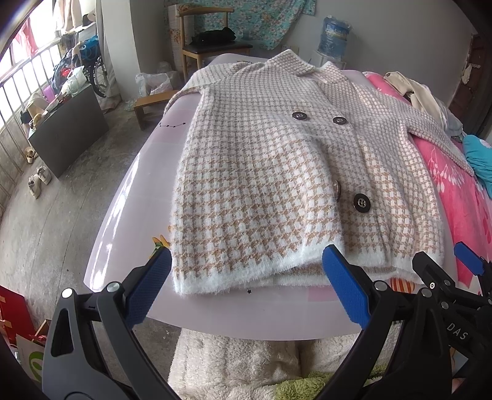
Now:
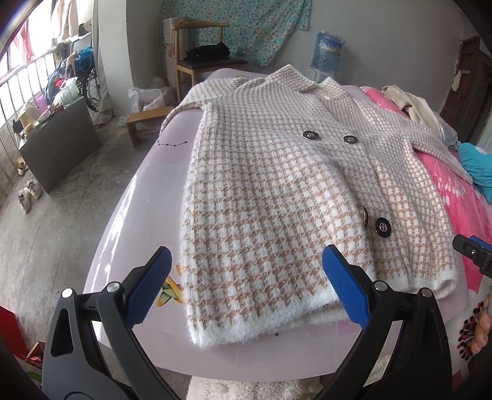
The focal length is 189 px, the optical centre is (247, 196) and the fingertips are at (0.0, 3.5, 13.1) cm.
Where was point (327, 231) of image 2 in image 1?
[301, 200]
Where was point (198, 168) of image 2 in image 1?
[191, 145]
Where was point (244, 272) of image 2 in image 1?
[221, 231]
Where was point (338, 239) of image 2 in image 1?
[309, 208]
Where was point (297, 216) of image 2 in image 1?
[274, 186]
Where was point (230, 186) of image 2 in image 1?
[217, 160]
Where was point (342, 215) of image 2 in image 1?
[314, 186]
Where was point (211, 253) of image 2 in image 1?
[196, 214]
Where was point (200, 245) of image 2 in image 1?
[187, 208]
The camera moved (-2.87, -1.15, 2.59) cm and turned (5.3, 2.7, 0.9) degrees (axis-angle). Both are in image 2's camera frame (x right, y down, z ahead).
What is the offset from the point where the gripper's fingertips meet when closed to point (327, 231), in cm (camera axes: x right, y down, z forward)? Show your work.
In image 1: (301, 200)
Lens distortion: too large to triangulate
Depth ≈ 16.3 cm
Right of the camera ≈ 7.5 cm
Down from the camera ≈ 3.3 cm
From the fingertips = (right, down, depth) - fingertips = (7.5, 3.3, 16.3) - (0.0, 3.5, 13.1) = (7.5, -0.2, 3.2) cm
If I closed now, would that point be between the fingertips? no
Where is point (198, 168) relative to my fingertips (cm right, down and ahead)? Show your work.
In image 1: (191, 145)
Lens distortion: too large to triangulate
Depth ≈ 21.4 cm
Right of the camera ≈ -5.7 cm
Down from the camera ≈ -3.3 cm
From the fingertips = (right, down, depth) - fingertips = (-5.7, -3.3, 21.4) - (0.0, 3.5, 13.1) = (-5.7, -6.8, 8.3) cm
If I closed now, would that point be between the fingertips? no
